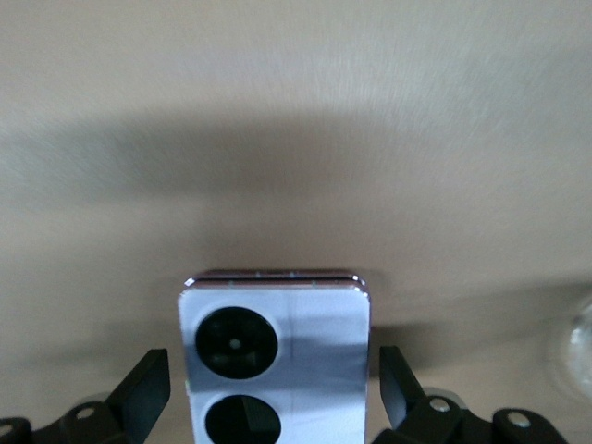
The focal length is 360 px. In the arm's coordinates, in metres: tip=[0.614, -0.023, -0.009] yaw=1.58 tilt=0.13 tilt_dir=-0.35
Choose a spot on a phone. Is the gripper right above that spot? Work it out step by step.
Phone: pixel (276, 338)
Where the gripper would land: (274, 353)
Offset right in the image ≈ 0.002 m
Offset up in the image ≈ 0.018 m
Image right, in the arm's axes = (cos(yaw), sin(yaw)) = (cos(1.58), sin(1.58)) = (-0.009, 1.000)
Image up, in the arm's axes = (-sin(yaw), cos(yaw)) = (-1.000, -0.009)
Move = offset right · image right + offset up · image up = 0.002 · (-0.009, 1.000) + 0.018 · (-1.000, -0.009) = (-0.018, 0.002) m
Goal = tip + move = (0.614, -0.023) + (-0.018, 0.002) = (0.596, -0.021) m
Distance to move = √((-0.018)² + 0.002²) = 0.018 m
Lined up (within 0.02 m)? 0.018 < 0.02, so yes
